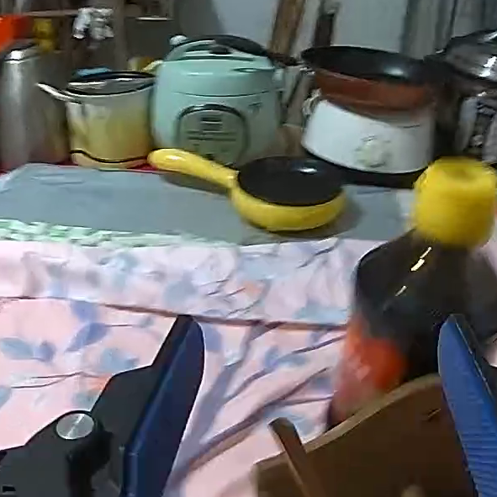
the yellow cap near (457, 190) real width - 3.3cm
estimated 3D distance, the yellow cap near (457, 190) to the yellow pan near (280, 194) - 47.9cm
